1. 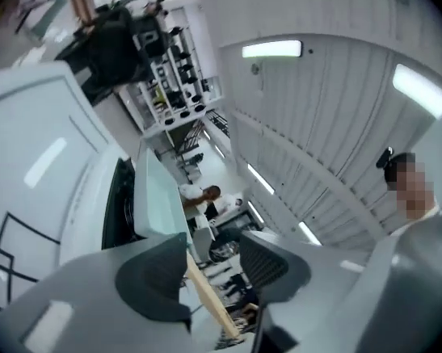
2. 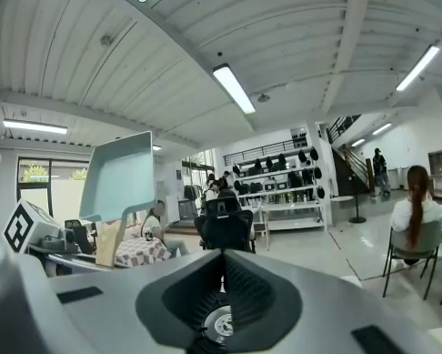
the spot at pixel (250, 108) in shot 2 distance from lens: 2.19 m
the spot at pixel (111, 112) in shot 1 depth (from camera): 1.56 m
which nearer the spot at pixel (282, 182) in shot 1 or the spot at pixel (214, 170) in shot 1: The spot at pixel (282, 182) in shot 1
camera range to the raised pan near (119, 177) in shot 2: 0.25 m
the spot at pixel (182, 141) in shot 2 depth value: 3.74 m
